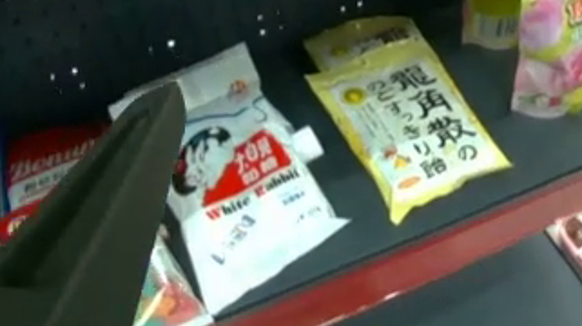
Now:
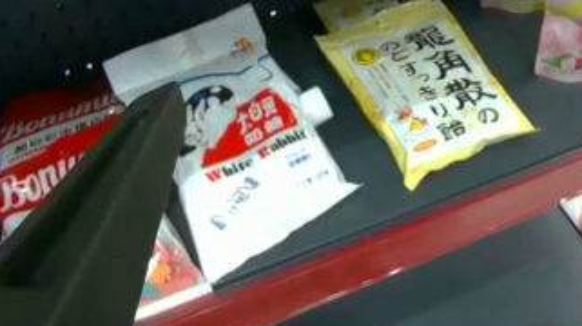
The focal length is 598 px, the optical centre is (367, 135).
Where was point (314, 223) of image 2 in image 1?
[307, 257]
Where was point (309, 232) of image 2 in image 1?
[303, 265]
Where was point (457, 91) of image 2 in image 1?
[439, 129]
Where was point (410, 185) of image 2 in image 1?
[395, 220]
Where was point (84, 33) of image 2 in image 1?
[89, 74]
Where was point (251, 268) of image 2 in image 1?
[250, 300]
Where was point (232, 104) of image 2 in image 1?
[230, 144]
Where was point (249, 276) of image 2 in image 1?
[249, 307]
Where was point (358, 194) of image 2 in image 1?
[347, 229]
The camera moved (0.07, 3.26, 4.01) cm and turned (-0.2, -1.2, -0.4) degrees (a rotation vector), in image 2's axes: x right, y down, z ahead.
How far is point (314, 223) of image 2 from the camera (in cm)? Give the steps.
In image 1: (307, 257)
Lens distortion: small
Corrected for the turn = (307, 257) rotated by (0.2, 1.2, 0.4) degrees = (319, 254)
Shift in y = 254 - 223 = 31 px
Pixels from centre = 254 - 135 = 119 px
Depth = (focal length · move down - pixels from centre · move ahead) / shift = (598 · 3.26 - 119 · 4.01) / 31 = (1949.48 - 477.19) / 31 = 1472.29 / 31 = 47.5 cm
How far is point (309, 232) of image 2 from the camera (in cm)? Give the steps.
In image 1: (303, 265)
Lens distortion: small
Corrected for the turn = (303, 265) rotated by (0.2, 1.2, 0.4) degrees = (315, 262)
Shift in y = 262 - 232 = 30 px
Pixels from centre = 262 - 135 = 127 px
Depth = (focal length · move down - pixels from centre · move ahead) / shift = (598 · 3.26 - 127 · 4.01) / 30 = (1949.48 - 509.27) / 30 = 1440.21 / 30 = 48.0 cm
